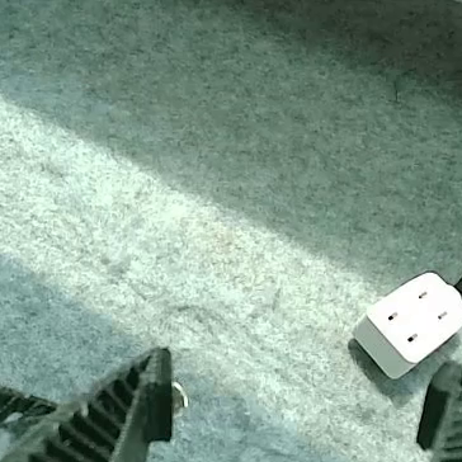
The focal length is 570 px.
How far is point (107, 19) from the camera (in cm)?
29.2
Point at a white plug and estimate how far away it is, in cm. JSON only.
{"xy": [422, 314], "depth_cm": 23.9}
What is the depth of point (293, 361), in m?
0.233
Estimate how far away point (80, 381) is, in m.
0.223
